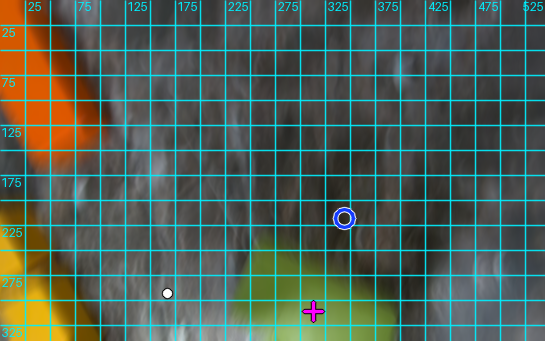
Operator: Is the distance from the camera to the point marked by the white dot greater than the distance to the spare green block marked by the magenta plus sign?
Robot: Yes.
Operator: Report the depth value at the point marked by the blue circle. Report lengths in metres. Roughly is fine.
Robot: Roughly 0.12 meters.
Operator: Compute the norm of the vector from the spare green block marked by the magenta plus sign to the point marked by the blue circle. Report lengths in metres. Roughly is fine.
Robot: Roughly 0.04 meters.
